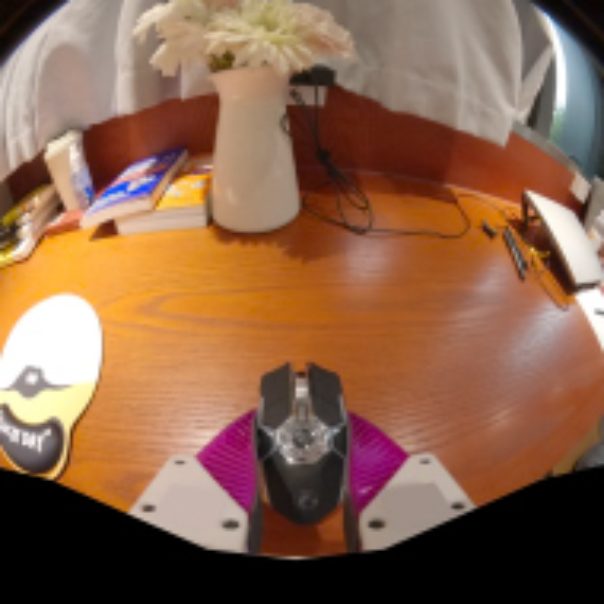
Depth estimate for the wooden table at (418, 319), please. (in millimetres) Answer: 285 mm.
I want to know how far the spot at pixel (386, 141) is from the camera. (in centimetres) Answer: 48.4 cm.
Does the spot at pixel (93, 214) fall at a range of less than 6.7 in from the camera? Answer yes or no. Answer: No.
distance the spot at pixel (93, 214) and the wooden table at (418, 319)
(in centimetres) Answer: 47.3 cm.
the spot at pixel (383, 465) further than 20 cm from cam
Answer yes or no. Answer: No.
